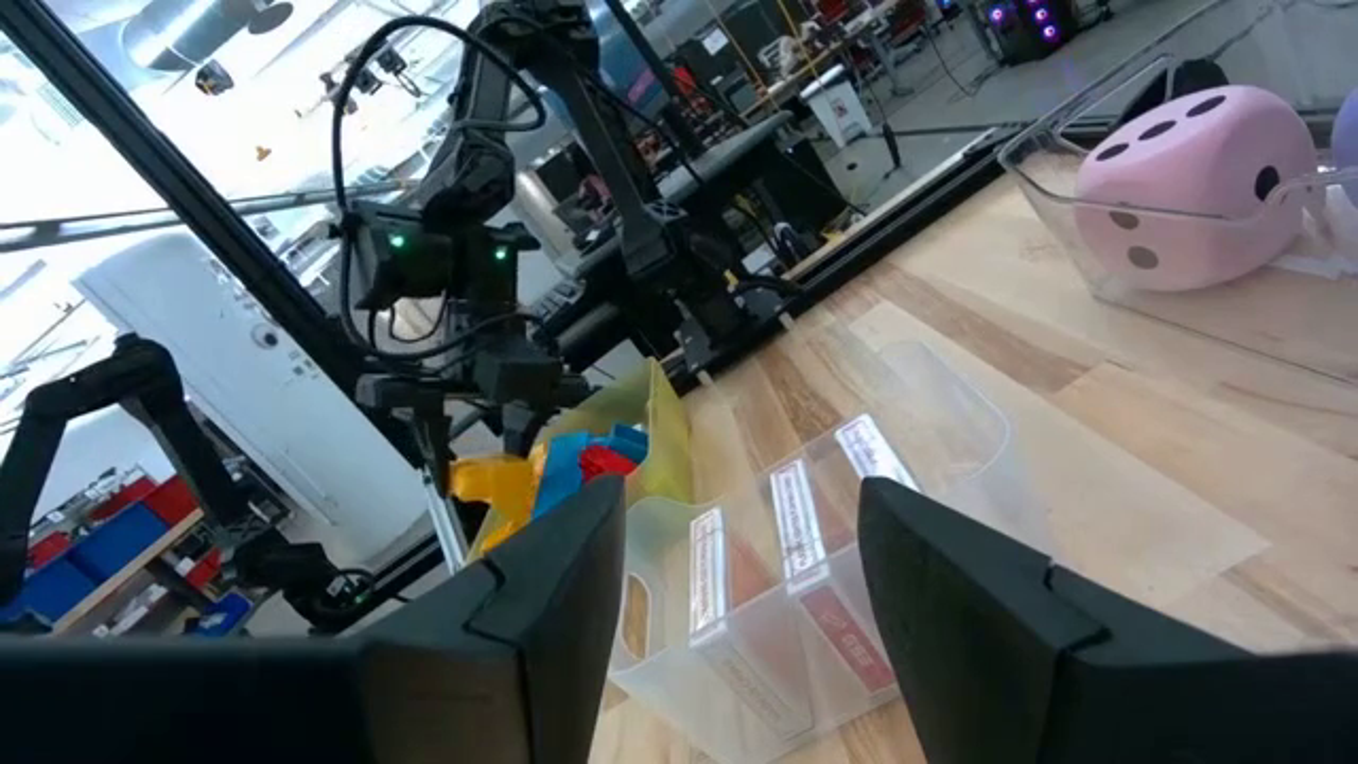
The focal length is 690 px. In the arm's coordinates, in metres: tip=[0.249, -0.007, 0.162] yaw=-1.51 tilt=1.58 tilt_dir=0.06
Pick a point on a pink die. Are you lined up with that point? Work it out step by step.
Pink die: at (1199, 158)
Going straight down, the gripper lands: below the picture
Error right in the picture ≈ 0.223 m
Error up in the picture ≈ 0.259 m
Picture right, in the arm's axes = (cos(yaw), sin(yaw)) = (cos(-1.51), sin(-1.51)) = (0.061, -0.998)
Picture up, in the arm's axes = (-sin(yaw), cos(yaw)) = (0.998, 0.061)
Move = error right × picture right + error up × picture up = 0.223 × (0.061, -0.998) + 0.259 × (0.998, 0.061) = (0.272, -0.207) m
New position = tip + move = (0.249, -0.007) + (0.272, -0.207) = (0.521, -0.214) m
Length of the move = √(0.272² + (-0.207)²) = 0.342 m
Lined up (within 0.02 m)? 0.342 ≥ 0.02, so no
